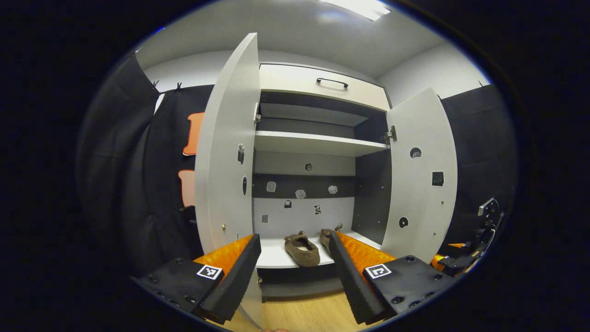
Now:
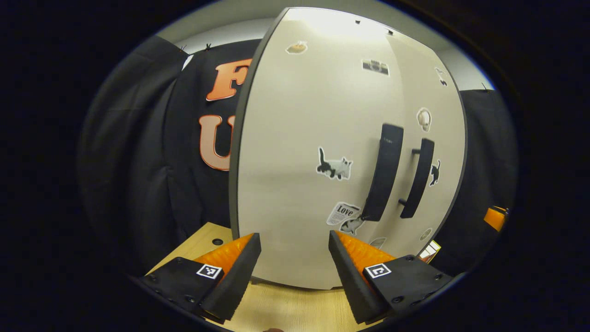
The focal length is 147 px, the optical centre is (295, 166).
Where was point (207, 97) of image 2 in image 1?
[184, 152]
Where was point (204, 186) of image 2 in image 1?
[190, 234]
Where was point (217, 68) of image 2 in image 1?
[189, 118]
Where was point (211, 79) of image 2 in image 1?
[184, 129]
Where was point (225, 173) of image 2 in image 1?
hidden
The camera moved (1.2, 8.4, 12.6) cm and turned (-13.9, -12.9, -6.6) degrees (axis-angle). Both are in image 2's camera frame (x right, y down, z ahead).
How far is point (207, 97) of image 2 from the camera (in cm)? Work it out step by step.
Match in image 1: (184, 152)
Lens distortion: too large to triangulate
Depth ≈ 63.8 cm
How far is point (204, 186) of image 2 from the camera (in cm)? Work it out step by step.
Match in image 1: (190, 234)
Lens distortion: too large to triangulate
Depth ≈ 72.7 cm
